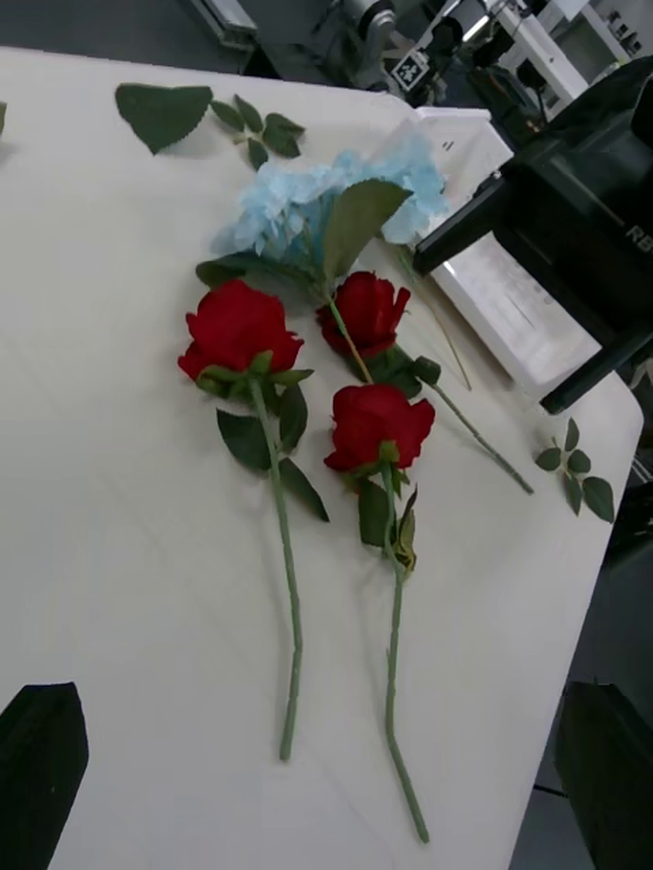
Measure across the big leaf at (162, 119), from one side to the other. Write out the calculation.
Physical span: about 6.8 cm
Edges: (123, 117), (199, 121)
Apparent span = sqrt((199 - 123)^2 + (121 - 117)^2) = 76 px
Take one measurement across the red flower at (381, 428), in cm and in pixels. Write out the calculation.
Physical span: about 7.9 cm
Edges: (335, 428), (430, 428)
Apparent span = 430 - 335 = 95 px
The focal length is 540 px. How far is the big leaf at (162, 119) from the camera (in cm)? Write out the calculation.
Depth = focal length * physical span / apparent span = 540 * 6.8 / 76 = 48.3 cm
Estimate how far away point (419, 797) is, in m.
0.343
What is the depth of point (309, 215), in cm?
45.9
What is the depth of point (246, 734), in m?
0.298
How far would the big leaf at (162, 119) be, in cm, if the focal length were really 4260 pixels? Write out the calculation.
Depth = focal length * physical span / apparent span = 4260 * 6.8 / 76 = 381.2 cm
